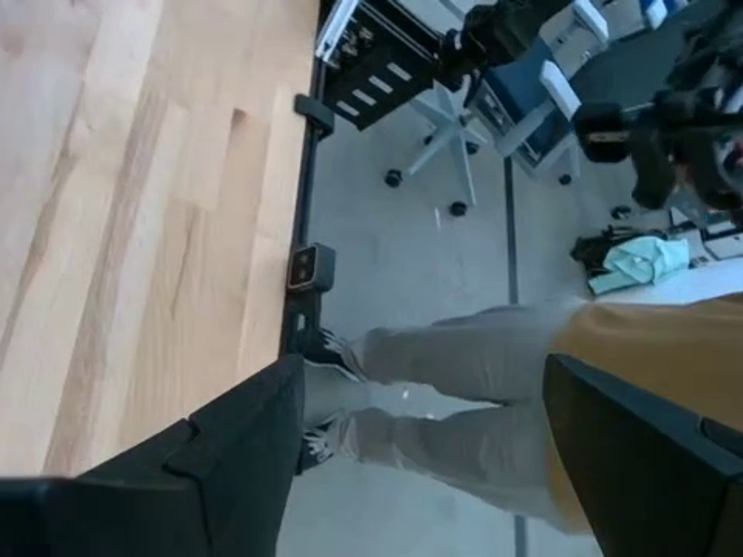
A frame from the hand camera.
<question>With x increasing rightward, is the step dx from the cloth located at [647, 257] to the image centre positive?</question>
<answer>No.</answer>
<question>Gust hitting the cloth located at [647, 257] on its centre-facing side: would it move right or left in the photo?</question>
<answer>Right.</answer>
